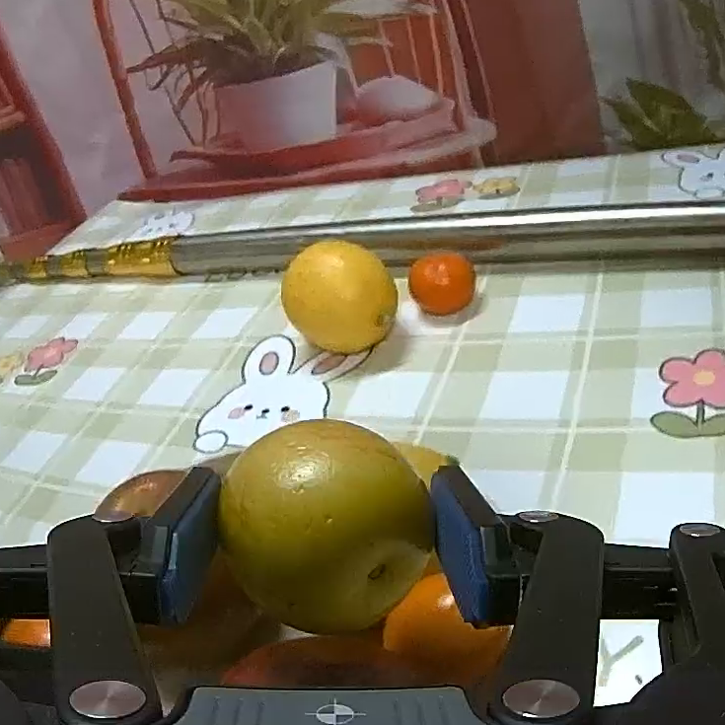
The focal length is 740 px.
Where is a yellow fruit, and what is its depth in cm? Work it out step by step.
Pixel: (340, 295)
Opposite edges: (298, 254), (382, 338)
Size in pixels = sqrt((382 - 298)^2 + (338 - 254)^2) = 119 px
True size: about 6.1 cm
Distance = focal length * true size / size in pixels = 740 * 6.1 / 119 = 37.9 cm
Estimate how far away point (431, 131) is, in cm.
75.0
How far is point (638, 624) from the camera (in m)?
0.20
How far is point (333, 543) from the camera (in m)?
0.12
